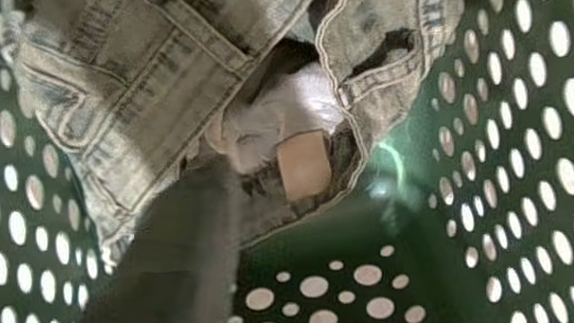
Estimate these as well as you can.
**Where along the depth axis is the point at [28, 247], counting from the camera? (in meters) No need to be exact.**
about 0.35 meters

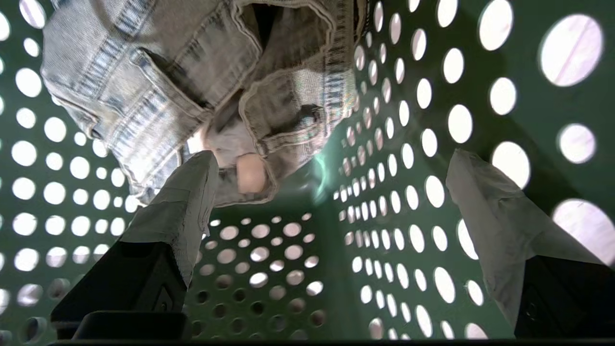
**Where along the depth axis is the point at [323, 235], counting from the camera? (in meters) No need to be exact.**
about 0.39 meters

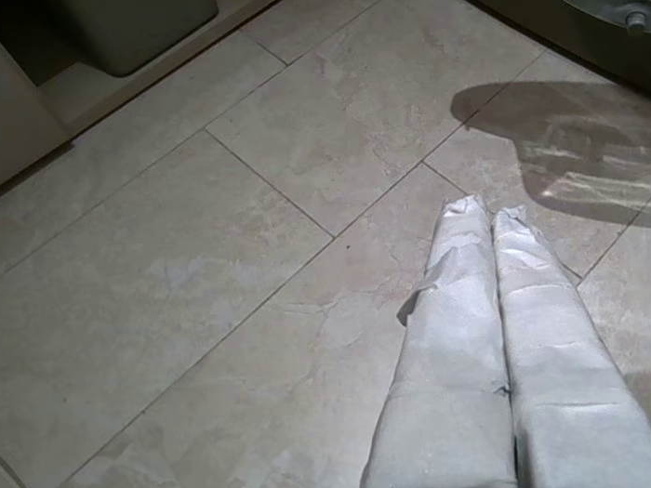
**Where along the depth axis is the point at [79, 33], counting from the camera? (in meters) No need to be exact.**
about 1.09 meters

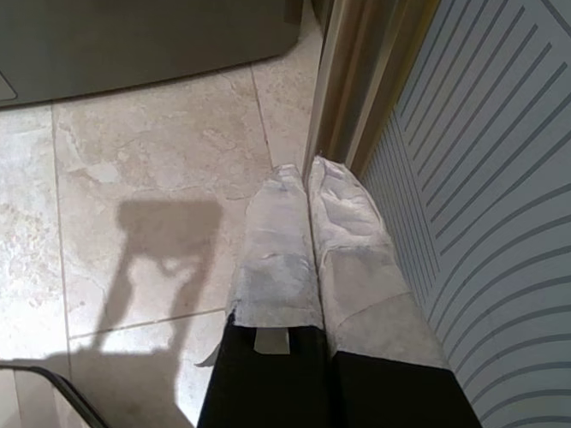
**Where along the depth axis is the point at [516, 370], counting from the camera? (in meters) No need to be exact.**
about 0.29 meters

